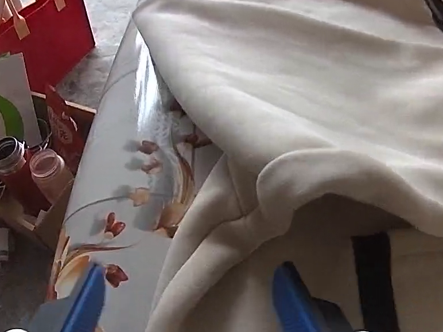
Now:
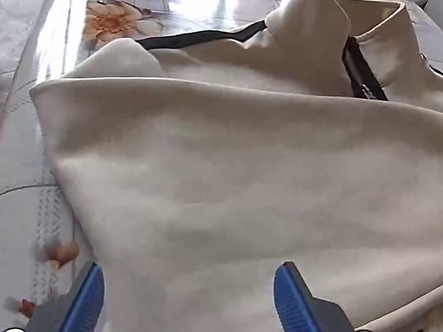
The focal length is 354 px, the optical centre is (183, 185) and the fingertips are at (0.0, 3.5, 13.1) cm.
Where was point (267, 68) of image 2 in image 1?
[356, 0]
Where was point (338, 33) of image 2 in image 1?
out of view
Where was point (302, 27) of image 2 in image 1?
out of view
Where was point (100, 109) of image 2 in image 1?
[208, 24]
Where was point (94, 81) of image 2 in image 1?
out of view
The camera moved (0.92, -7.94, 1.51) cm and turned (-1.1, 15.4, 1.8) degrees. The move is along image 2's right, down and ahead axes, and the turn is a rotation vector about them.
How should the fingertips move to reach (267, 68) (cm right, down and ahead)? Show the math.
Match in image 1: (356, 0)
Lens distortion: too large to triangulate
Depth by eye ≈ 26.6 cm
Right of the camera ≈ 6.6 cm
Down from the camera ≈ -9.4 cm
From the fingertips = (right, down, depth) - fingertips = (6.6, -9.4, 26.6) - (0.0, 3.5, 13.1) = (6.6, -12.9, 13.5) cm
Between the fingers? no
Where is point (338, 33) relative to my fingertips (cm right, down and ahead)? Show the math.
Match in image 1: out of view, so can't triangulate
Depth by eye ≈ 25.1 cm
Right of the camera ≈ 12.7 cm
Down from the camera ≈ -12.5 cm
From the fingertips = (right, down, depth) - fingertips = (12.7, -12.5, 25.1) - (0.0, 3.5, 13.1) = (12.7, -16.0, 12.0) cm
Between the fingers? no
